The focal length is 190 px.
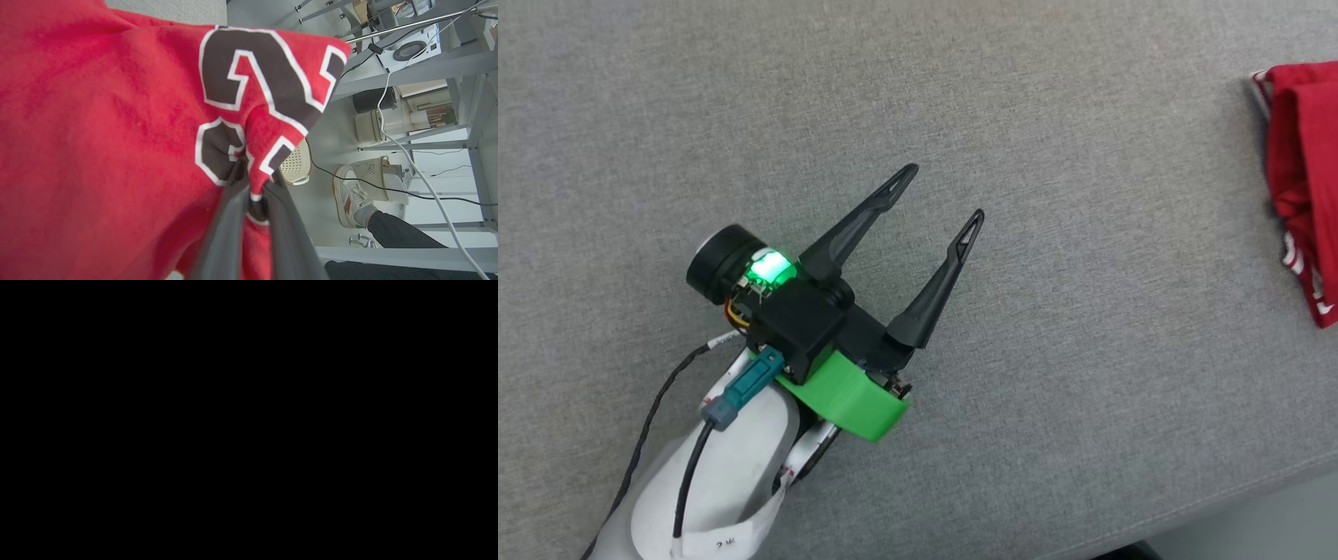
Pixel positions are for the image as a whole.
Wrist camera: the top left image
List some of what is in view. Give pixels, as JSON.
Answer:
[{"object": "garment", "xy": [96, 136]}]

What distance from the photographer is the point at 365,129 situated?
5.227 feet

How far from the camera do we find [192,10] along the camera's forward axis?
215mm

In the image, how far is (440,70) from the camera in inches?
20.57

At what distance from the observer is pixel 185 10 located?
20.8 cm

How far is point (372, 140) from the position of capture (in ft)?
5.43
